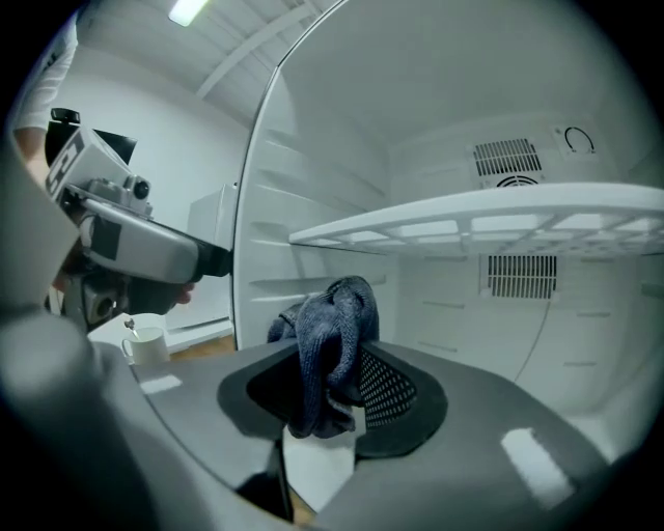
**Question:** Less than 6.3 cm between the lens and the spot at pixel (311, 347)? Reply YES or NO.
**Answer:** NO

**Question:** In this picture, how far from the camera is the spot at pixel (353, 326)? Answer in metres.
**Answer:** 0.091 m

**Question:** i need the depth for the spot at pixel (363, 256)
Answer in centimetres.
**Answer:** 18.0 cm

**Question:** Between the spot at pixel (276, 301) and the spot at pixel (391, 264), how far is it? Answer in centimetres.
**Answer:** 17.4 cm

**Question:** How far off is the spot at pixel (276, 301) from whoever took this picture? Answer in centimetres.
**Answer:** 10.8 cm

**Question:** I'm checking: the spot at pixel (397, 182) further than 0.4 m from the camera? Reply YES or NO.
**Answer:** NO

